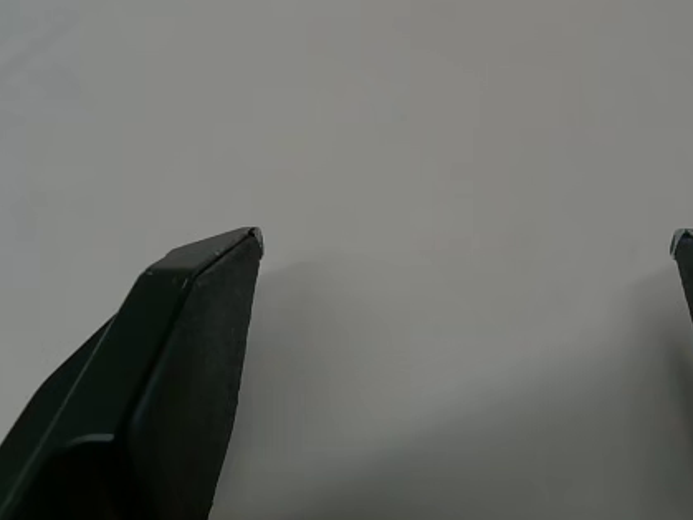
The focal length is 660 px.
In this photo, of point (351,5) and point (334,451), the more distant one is point (351,5).
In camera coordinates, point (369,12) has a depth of 174 millimetres.
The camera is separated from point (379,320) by 114 millimetres.
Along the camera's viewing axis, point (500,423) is 102 millimetres out.
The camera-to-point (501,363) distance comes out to 108 millimetres.
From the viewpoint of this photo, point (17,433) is 65 millimetres away.
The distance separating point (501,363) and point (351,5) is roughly 113 millimetres.
